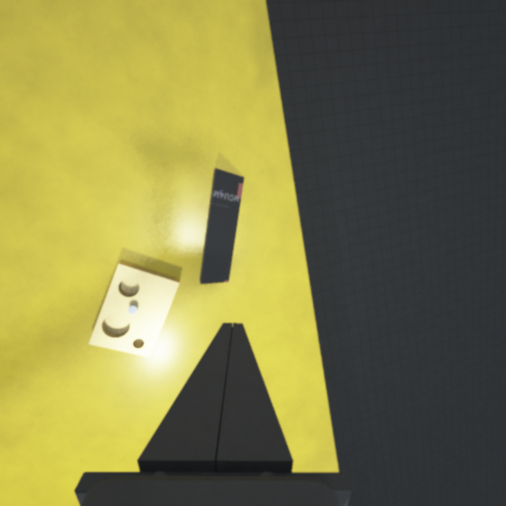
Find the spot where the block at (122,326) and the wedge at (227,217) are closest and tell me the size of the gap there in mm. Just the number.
27
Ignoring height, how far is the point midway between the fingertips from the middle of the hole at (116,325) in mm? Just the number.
139
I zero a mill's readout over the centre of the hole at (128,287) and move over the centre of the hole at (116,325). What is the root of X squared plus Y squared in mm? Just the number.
53
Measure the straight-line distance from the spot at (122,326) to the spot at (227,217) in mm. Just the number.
205
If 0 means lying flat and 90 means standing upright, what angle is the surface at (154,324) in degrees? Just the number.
0
